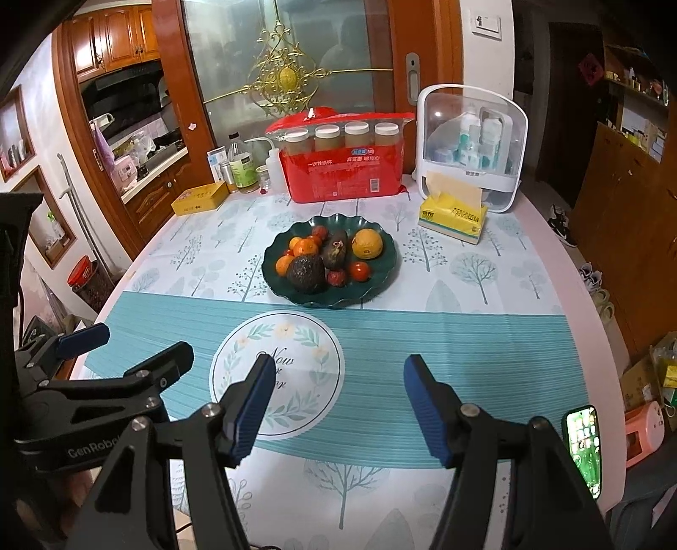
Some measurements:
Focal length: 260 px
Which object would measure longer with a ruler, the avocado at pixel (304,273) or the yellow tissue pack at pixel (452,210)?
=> The yellow tissue pack
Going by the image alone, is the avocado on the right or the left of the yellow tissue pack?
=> Left
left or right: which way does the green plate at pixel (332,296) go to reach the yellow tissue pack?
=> Right
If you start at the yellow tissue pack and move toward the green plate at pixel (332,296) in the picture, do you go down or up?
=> Down
